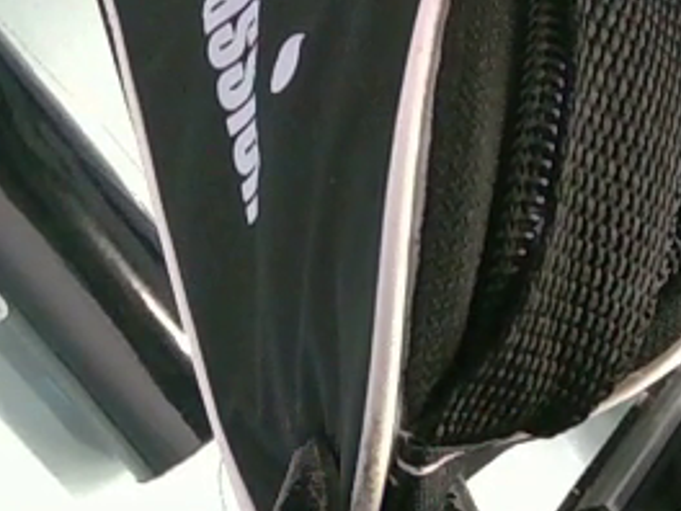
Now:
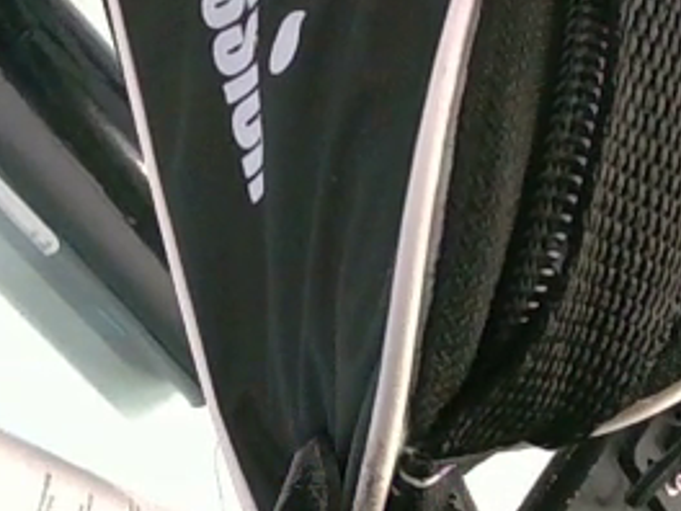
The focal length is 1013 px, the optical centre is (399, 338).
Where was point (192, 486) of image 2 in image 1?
out of view
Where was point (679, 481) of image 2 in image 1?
out of view
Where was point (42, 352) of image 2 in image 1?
out of view
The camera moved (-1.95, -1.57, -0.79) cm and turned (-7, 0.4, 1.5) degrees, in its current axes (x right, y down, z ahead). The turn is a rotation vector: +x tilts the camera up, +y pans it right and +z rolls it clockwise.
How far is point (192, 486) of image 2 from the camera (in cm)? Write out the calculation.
In image 1: out of view, so can't triangulate
Estimated depth ≈ 39.8 cm
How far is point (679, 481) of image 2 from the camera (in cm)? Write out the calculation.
In image 1: out of view, so can't triangulate
Estimated depth ≈ 56.7 cm
